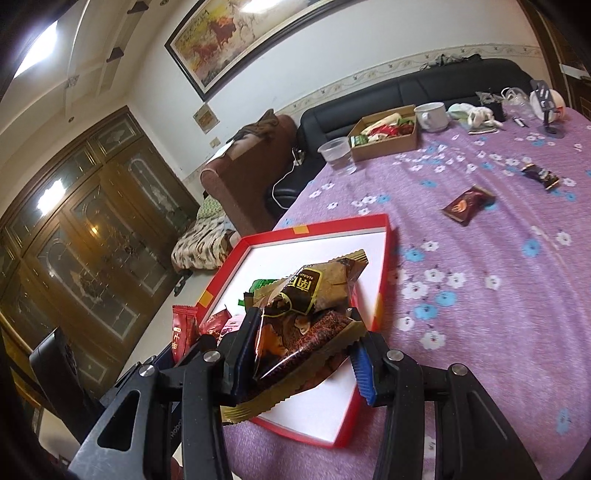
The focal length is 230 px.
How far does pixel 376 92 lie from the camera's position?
118.6cm

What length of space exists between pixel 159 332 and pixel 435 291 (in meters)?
2.755

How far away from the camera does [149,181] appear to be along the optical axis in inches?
100.85

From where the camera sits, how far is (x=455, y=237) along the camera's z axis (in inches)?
8.65

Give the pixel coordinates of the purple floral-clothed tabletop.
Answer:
(499, 266)

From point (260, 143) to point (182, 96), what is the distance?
161.1 cm

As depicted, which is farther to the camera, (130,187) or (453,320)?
(130,187)

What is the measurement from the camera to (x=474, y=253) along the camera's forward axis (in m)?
0.192

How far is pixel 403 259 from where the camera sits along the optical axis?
9.55 inches

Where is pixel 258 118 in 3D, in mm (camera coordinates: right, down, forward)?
(-413, -1315, 1895)

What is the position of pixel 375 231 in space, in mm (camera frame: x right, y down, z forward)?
(99, -30, 293)

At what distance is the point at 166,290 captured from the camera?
2.709 m

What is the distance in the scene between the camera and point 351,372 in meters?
0.176

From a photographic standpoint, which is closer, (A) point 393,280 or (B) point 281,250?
(A) point 393,280

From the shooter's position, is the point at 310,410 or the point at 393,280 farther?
the point at 393,280

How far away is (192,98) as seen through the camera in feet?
6.221

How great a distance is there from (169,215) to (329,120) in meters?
2.546

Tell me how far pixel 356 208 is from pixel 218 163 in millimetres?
1131
